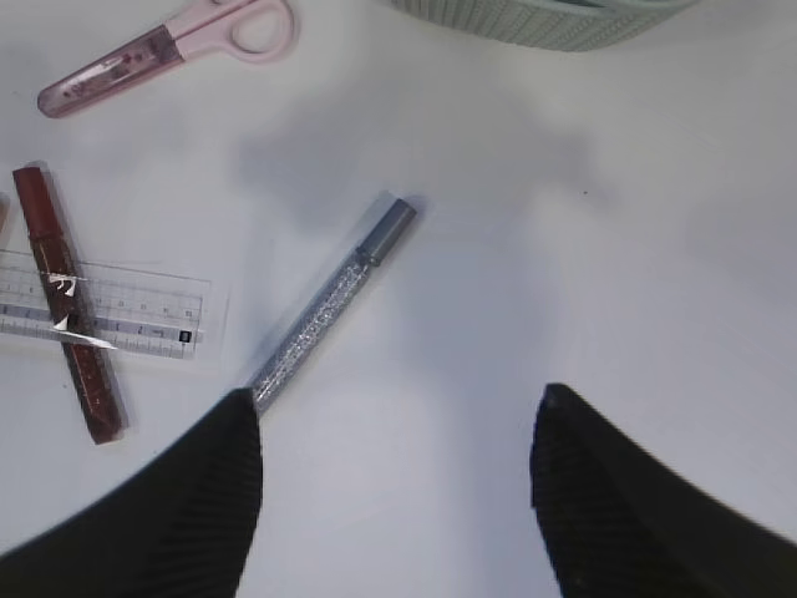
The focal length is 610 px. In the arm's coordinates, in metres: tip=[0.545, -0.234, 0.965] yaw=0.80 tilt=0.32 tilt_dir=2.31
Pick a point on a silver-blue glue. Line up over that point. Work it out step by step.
Silver-blue glue: pixel (330, 300)
Spot straight below the gripper: (380, 292)
Offset right in the picture ≈ -0.023 m
Offset up in the picture ≈ -0.002 m
Picture right, in the arm's axes = (cos(yaw), sin(yaw)) = (cos(0.80), sin(0.80)) = (0.697, 0.717)
Picture up, in the arm's axes = (-sin(yaw), cos(yaw)) = (-0.717, 0.697)
Move = offset right · picture right + offset up · picture up = -0.023 · (0.697, 0.717) + (-0.002) · (-0.717, 0.697) = (-0.015, -0.018) m
New position = tip + move = (0.545, -0.234) + (-0.015, -0.018) = (0.530, -0.252) m
Length of the move = √((-0.015)² + (-0.018)²) = 0.023 m
Already lined up (within 0.02 m)? 0.023 ≥ 0.02, so no
